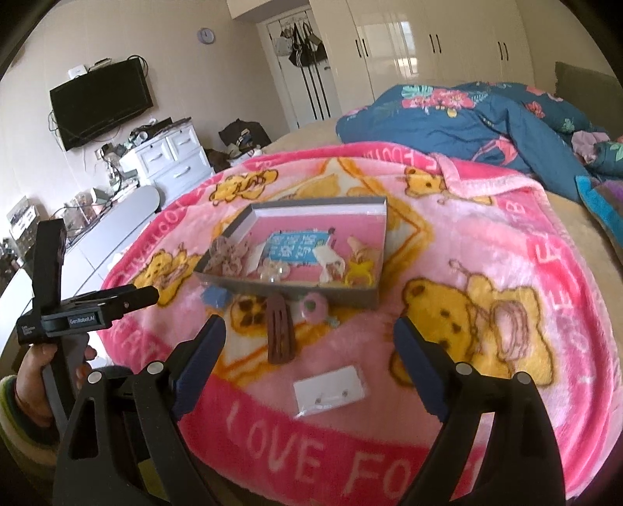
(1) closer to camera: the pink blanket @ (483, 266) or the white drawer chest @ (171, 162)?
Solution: Between the pink blanket @ (483, 266) and the white drawer chest @ (171, 162), the one that comes first in depth is the pink blanket.
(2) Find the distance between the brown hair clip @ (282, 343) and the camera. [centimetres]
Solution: Seen from the camera, the brown hair clip @ (282, 343) lies at a depth of 26.9 centimetres.
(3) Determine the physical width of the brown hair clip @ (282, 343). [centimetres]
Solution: The width of the brown hair clip @ (282, 343) is 3.3 centimetres.
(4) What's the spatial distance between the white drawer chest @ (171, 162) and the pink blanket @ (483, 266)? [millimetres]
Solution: The white drawer chest @ (171, 162) and the pink blanket @ (483, 266) are 1717 millimetres apart.
